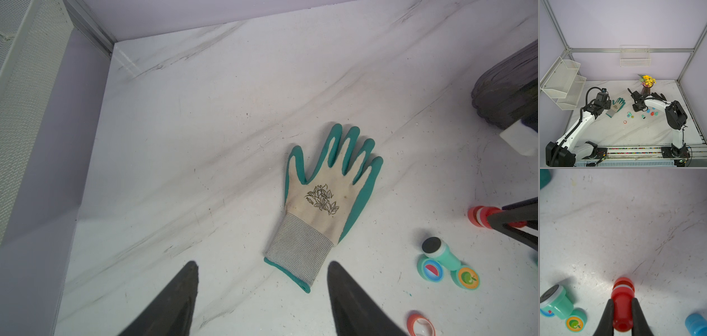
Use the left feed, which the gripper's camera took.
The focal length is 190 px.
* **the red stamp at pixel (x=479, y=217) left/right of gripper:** Right.
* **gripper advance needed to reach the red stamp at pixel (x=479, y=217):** 12.8cm.
